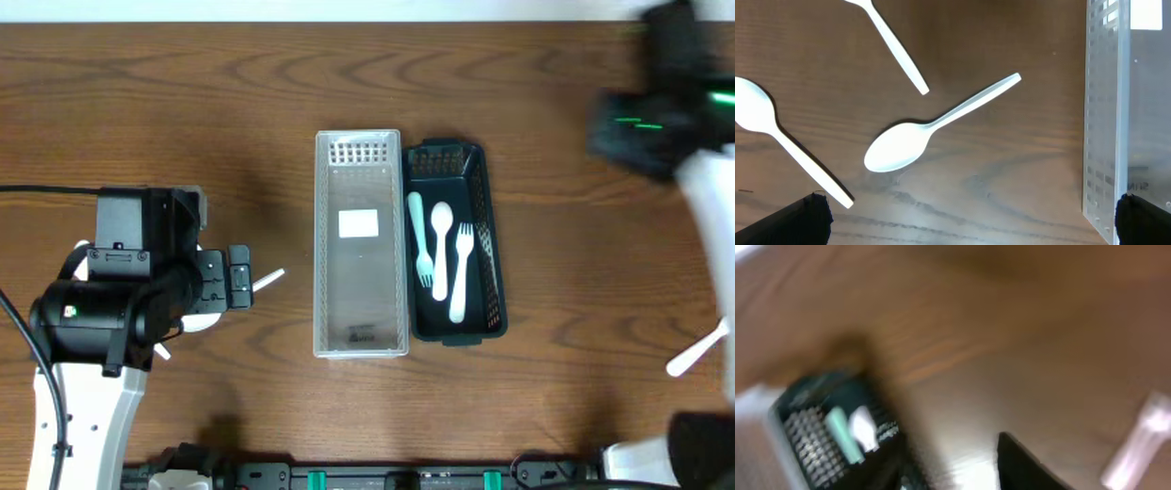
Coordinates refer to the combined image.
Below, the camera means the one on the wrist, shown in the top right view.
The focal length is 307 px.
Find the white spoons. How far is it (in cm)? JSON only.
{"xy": [892, 149], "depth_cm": 29.4}
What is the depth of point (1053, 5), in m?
0.306
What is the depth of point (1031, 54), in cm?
30.5
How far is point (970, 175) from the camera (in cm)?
30.0
